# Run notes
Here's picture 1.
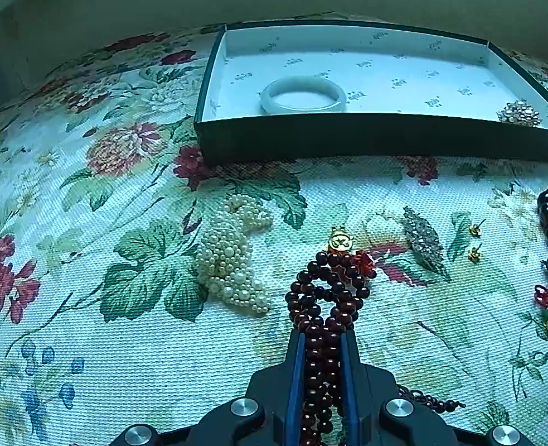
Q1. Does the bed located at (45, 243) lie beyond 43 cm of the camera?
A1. no

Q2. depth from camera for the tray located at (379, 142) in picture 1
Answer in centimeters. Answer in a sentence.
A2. The tray located at (379, 142) in picture 1 lies at roughly 22 cm from the camera.

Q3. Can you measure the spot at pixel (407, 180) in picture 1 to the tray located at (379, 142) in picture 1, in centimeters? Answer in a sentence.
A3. As the crow flies, the spot at pixel (407, 180) in picture 1 to the tray located at (379, 142) in picture 1 is 3 cm.

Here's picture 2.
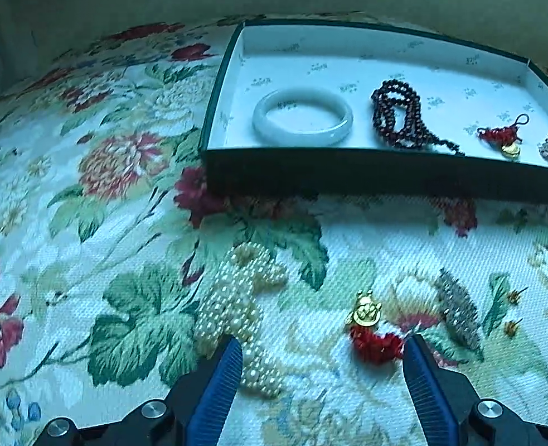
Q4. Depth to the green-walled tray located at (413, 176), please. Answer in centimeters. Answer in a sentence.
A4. Measured from the camera, the green-walled tray located at (413, 176) is 18 cm away.

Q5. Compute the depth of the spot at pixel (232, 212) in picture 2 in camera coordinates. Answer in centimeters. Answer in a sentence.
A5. The range from the camera to the spot at pixel (232, 212) in picture 2 is 19 cm.

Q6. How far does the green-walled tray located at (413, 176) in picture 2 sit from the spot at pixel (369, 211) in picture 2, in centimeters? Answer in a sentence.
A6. The distance from the spot at pixel (369, 211) in picture 2 to the green-walled tray located at (413, 176) in picture 2 is 3 cm.

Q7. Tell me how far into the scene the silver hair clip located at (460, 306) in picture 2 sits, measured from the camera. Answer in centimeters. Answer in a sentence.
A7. From the lens, the silver hair clip located at (460, 306) in picture 2 is about 14 cm away.

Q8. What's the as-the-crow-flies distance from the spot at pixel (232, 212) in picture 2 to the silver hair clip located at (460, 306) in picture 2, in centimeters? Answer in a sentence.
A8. distance from the spot at pixel (232, 212) in picture 2 to the silver hair clip located at (460, 306) in picture 2 is roughly 13 cm

